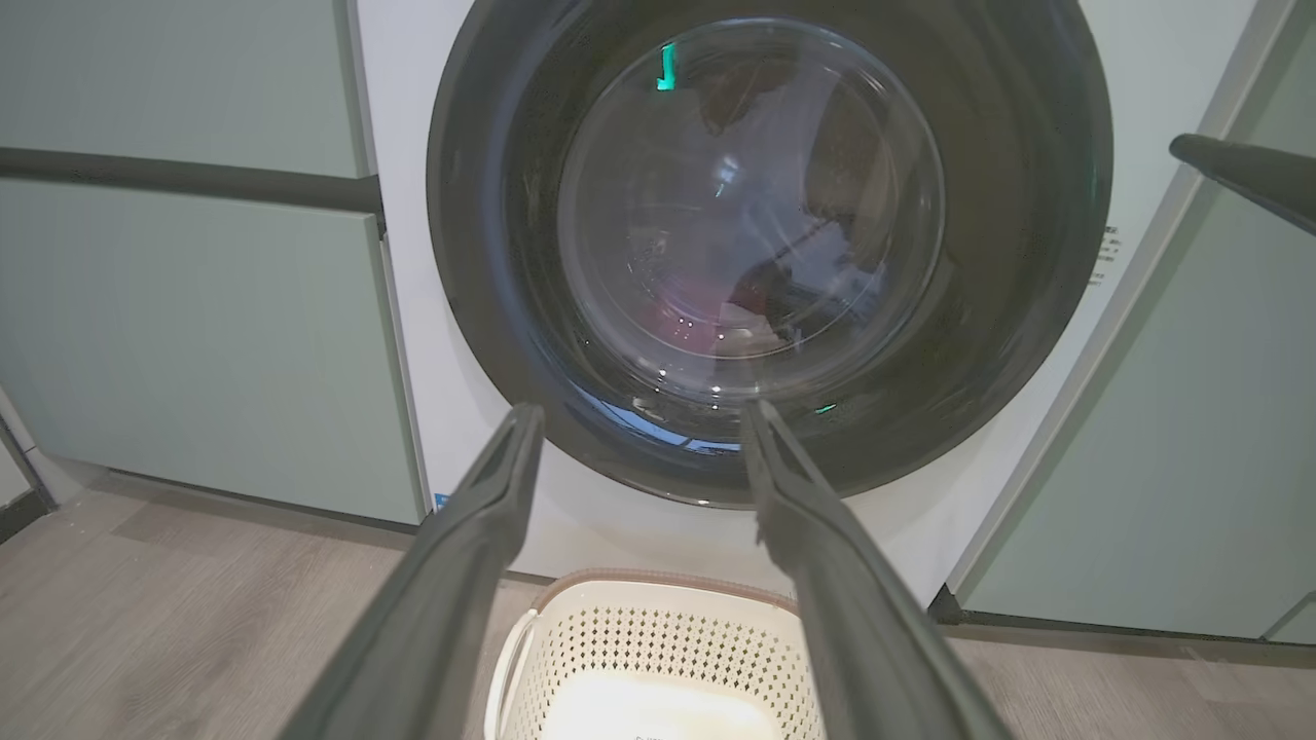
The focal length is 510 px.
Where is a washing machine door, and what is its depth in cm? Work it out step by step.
Position in the image: (1028, 258)
Edge pixels: (435, 254), (1096, 254)
Size in the image = 1096 − 435 = 661 px
Physical size ≈ 48.3 cm
Depth = focal length × physical size ÷ size in the image = 510 × 48.3 ÷ 661 = 37.3 cm
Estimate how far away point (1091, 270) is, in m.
0.34
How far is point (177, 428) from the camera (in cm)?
59.8
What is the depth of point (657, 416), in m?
0.47
